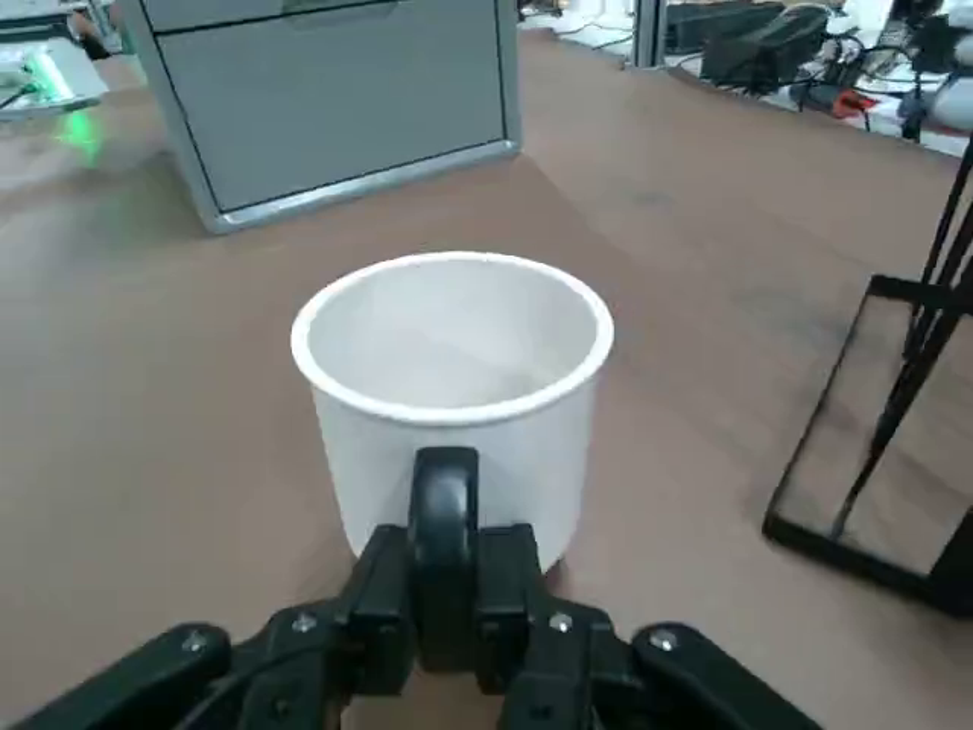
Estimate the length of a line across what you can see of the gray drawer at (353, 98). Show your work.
True size: about 30.6 cm
Edge pixels: (189, 124), (498, 76)
Size in pixels = sqrt((498 - 189)^2 + (124 - 76)^2) = 313 px
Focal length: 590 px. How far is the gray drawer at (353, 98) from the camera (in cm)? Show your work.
Depth = focal length * true size / size in pixels = 590 * 30.6 / 313 = 57.7 cm
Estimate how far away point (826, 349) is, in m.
0.335
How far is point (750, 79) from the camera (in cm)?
80.2
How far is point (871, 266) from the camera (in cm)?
40.3
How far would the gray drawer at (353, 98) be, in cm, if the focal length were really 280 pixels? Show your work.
Depth = focal length * true size / size in pixels = 280 * 30.6 / 313 = 27.4 cm
